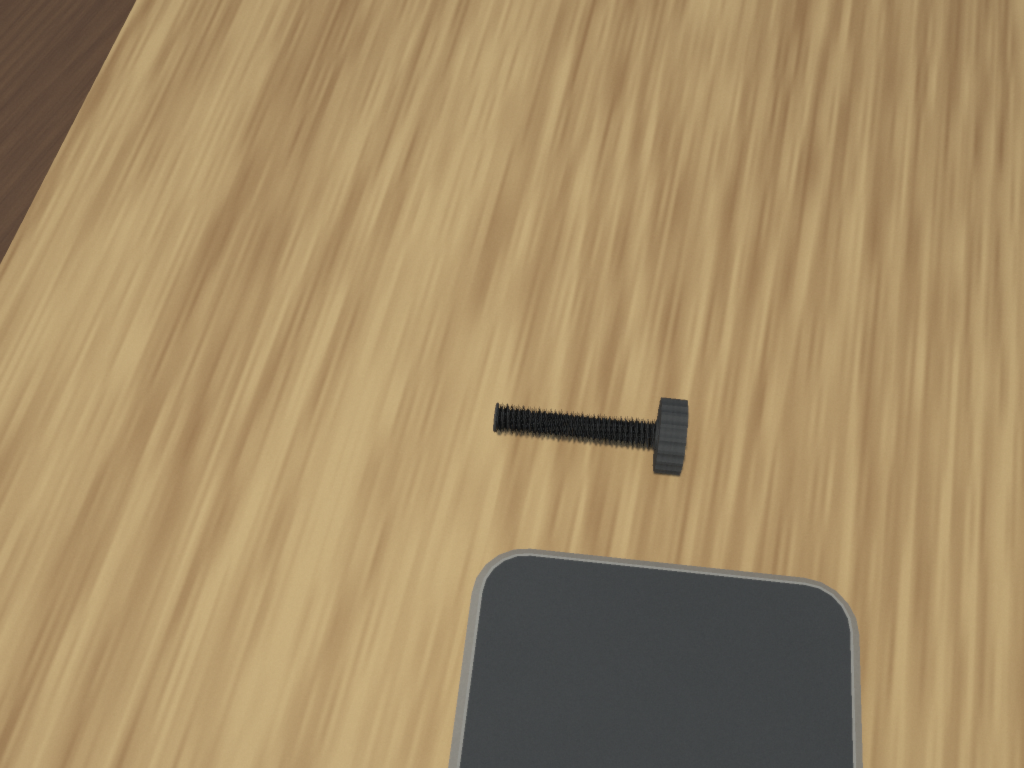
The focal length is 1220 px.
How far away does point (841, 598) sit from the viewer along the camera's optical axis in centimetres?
21.7

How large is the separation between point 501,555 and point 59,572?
0.082 metres

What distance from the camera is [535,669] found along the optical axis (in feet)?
0.687

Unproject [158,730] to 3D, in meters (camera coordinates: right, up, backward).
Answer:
(-0.062, -0.060, -0.213)

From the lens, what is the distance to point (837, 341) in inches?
9.88

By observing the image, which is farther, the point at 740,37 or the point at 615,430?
the point at 740,37

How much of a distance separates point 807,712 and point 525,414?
0.073 metres

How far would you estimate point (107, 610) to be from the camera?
0.732 feet

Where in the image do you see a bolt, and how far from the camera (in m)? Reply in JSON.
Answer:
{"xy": [643, 432], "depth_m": 0.230}

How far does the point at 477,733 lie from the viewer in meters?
0.204

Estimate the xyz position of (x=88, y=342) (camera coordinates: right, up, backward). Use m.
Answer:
(-0.087, 0.009, -0.251)

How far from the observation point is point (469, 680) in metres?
0.209

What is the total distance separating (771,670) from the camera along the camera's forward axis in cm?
20.9

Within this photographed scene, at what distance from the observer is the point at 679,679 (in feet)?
0.684

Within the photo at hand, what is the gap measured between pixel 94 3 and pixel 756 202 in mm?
169

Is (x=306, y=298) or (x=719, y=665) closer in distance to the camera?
(x=719, y=665)

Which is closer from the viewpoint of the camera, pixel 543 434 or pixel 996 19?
pixel 543 434
